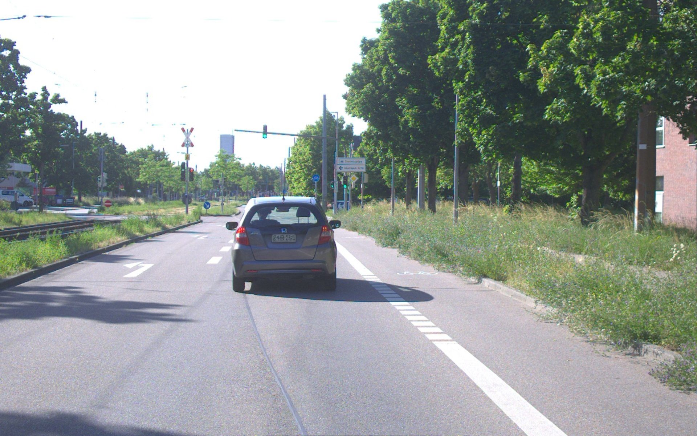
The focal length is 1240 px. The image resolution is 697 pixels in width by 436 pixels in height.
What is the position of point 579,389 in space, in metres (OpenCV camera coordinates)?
(1.86, 1.39, 9.91)

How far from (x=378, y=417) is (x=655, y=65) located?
57.7ft

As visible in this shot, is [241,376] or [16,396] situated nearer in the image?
[16,396]

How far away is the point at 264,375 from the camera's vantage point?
10.6 metres

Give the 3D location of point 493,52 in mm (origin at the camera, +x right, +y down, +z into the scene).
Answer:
(4158, -4509, 35006)

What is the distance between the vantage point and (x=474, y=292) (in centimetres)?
1939

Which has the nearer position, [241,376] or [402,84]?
[241,376]

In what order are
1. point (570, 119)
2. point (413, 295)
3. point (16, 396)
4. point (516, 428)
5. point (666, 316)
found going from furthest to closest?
point (570, 119) > point (413, 295) > point (666, 316) > point (16, 396) > point (516, 428)

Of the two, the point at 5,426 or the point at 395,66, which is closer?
the point at 5,426

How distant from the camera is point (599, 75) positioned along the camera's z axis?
1039 inches

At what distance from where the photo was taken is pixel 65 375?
10.6 metres

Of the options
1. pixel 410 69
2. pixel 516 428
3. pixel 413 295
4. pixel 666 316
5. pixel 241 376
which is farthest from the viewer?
pixel 410 69

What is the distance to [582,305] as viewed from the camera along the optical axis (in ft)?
42.2

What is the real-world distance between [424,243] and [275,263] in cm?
958

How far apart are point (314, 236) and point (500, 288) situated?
3341 mm

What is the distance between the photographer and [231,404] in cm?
924

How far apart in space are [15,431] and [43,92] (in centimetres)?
6884

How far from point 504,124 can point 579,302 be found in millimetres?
20588

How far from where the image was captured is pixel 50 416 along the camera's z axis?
8.55 meters

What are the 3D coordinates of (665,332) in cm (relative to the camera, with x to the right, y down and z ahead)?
(313, 116, 1216)

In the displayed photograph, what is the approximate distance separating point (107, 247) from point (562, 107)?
12.3m

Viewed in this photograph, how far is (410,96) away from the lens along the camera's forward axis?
5865 cm

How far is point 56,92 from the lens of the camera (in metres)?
75.6
